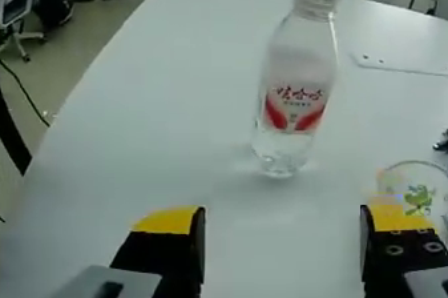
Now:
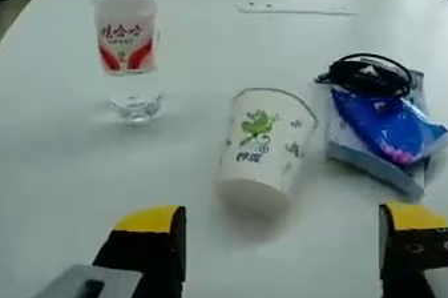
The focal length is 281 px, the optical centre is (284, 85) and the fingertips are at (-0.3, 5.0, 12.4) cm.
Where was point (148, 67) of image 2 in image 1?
[313, 129]
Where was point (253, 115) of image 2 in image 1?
[415, 188]
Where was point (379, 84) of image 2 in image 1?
out of view
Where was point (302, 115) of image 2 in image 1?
[447, 187]
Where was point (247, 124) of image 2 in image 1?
[410, 196]
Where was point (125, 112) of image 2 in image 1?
[266, 164]
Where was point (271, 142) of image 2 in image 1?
[431, 214]
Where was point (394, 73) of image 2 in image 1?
out of view
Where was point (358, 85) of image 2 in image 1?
out of view
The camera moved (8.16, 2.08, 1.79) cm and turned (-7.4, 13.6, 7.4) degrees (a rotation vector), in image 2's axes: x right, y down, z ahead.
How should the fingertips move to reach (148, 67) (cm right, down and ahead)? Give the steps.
In image 1: (313, 129)
Lens distortion: too large to triangulate
Depth: about 20.7 cm
Right of the camera: about -10.9 cm
Down from the camera: about -1.5 cm
Offset = (right, down, depth) - fingertips = (-10.9, -1.5, 20.7) - (-0.3, 5.0, 12.4) = (-10.6, -6.5, 8.3) cm
Between the fingers? no
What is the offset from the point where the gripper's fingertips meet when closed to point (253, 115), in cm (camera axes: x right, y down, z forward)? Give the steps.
In image 1: (415, 188)
Lens distortion: too large to triangulate
Depth: about 20.0 cm
Right of the camera = (x - centre x) * depth / focal length = (253 - 284) * 20.0 / 281 = -2.2 cm
Down from the camera = (y - centre y) * depth / focal length = (115 - 85) * 20.0 / 281 = 2.1 cm
Offset = (right, down, depth) - fingertips = (-2.2, 2.1, 20.0) - (-0.3, 5.0, 12.4) = (-1.9, -2.9, 7.6) cm
Between the fingers? no
